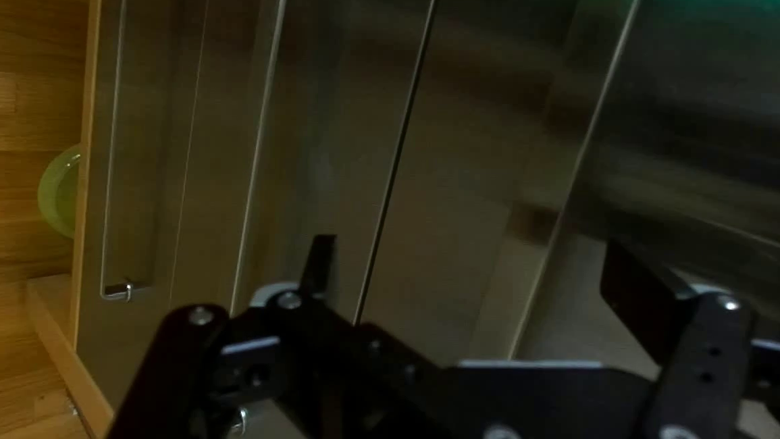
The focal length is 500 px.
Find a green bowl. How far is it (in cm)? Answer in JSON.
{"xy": [59, 192], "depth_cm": 77.5}
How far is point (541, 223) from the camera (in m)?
0.19
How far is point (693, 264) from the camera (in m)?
0.18
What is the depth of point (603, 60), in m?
0.17
